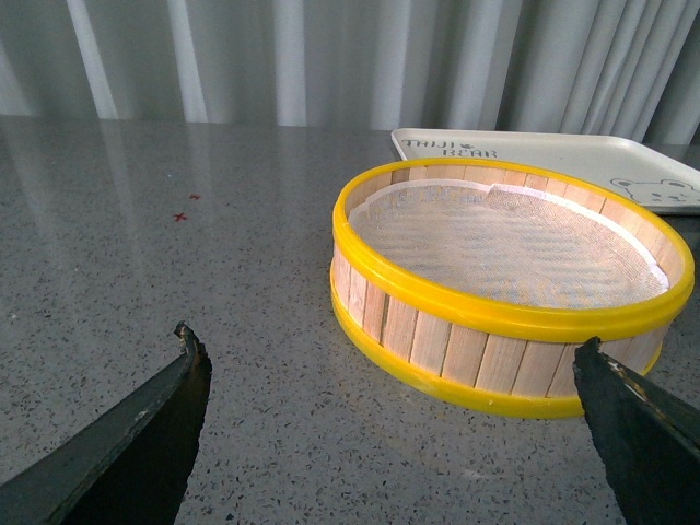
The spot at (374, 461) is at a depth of 20.2 centimetres.
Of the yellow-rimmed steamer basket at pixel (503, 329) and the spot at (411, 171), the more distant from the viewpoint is the spot at (411, 171).
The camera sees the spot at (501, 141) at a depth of 68.3 centimetres.
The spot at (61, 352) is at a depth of 25.2 centimetres.
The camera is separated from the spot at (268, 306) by 29.7 centimetres.
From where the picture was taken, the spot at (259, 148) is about 59.9 centimetres away.
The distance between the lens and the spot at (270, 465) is 19.7 centimetres.
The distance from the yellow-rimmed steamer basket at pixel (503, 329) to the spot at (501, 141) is 56.1 centimetres.
